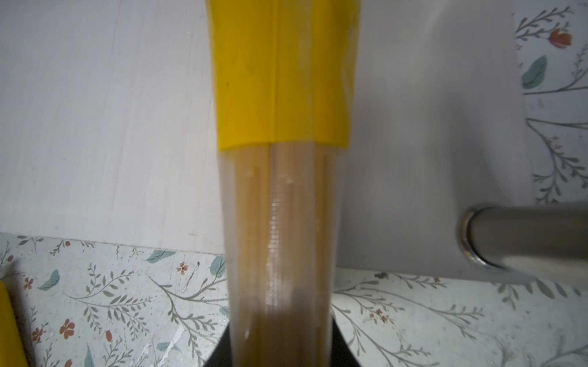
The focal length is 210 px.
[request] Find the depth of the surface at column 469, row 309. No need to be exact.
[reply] about 15cm
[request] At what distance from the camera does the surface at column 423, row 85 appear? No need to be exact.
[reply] about 12cm
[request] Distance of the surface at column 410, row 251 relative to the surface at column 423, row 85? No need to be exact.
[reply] about 9cm
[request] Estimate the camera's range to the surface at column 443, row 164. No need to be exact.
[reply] about 11cm
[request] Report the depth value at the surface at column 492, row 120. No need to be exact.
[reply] about 11cm
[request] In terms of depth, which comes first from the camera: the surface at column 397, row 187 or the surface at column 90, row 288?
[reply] the surface at column 397, row 187
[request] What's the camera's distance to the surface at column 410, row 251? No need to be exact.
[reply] about 11cm
